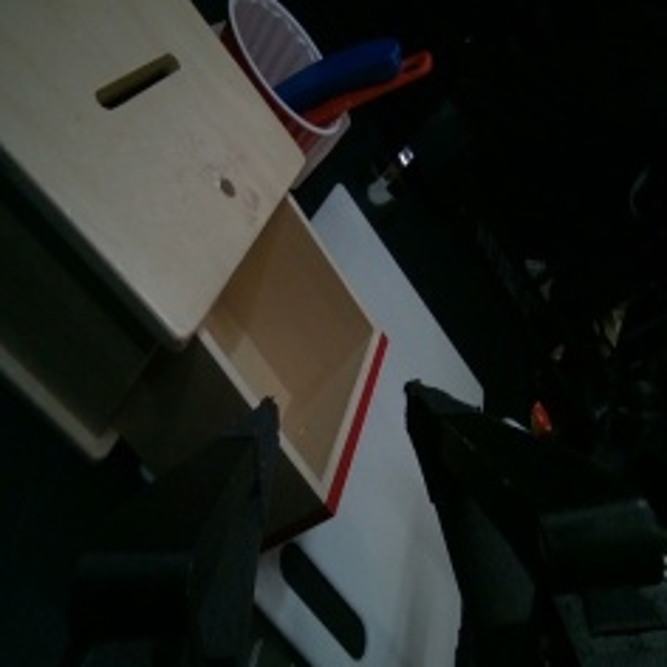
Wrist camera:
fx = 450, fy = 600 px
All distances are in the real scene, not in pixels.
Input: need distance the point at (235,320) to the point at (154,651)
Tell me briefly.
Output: Somewhere around 27.4 centimetres.
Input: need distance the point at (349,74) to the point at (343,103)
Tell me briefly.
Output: Somewhere around 1.6 centimetres.
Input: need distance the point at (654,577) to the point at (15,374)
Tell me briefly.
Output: Somewhere around 25.2 centimetres.
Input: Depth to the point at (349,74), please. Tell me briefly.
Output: Close to 32.2 centimetres.
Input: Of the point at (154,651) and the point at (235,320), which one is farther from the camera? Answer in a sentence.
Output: The point at (235,320) is the more distant one.
